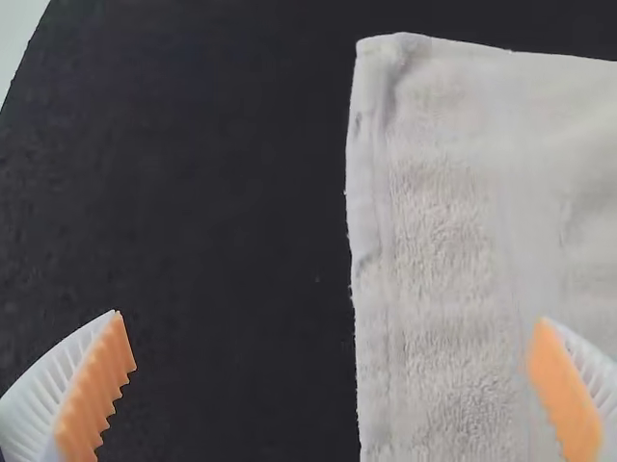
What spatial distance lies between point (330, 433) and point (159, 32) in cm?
24.0

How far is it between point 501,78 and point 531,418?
0.574 ft

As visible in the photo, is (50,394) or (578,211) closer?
(50,394)

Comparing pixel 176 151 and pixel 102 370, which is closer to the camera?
pixel 102 370

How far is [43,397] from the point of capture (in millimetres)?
88

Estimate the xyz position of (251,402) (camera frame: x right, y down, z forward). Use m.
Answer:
(-0.031, 0.063, 0.196)

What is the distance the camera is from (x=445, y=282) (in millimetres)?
215

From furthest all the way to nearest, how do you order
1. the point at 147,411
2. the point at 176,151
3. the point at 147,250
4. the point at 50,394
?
the point at 176,151, the point at 147,250, the point at 147,411, the point at 50,394

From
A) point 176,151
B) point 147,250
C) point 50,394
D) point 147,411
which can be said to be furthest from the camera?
point 176,151

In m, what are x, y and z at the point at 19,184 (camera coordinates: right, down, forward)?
(-0.169, -0.031, 0.239)

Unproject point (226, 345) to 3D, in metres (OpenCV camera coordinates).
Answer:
(-0.042, 0.042, 0.206)

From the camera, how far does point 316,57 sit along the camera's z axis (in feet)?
0.874

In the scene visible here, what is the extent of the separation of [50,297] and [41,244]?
1.15 inches

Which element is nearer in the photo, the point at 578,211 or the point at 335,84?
the point at 578,211

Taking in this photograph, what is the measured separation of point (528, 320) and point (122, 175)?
7.76 inches

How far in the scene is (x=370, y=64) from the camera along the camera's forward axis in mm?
263

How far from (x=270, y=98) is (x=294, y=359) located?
0.422 ft

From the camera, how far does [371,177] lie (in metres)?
0.236

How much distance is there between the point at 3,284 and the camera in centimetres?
21.6

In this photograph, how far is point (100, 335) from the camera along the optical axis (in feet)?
0.359

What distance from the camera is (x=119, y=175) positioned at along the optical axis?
238mm

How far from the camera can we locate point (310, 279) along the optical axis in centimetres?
21.7

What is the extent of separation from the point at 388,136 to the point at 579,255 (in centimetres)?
10.6
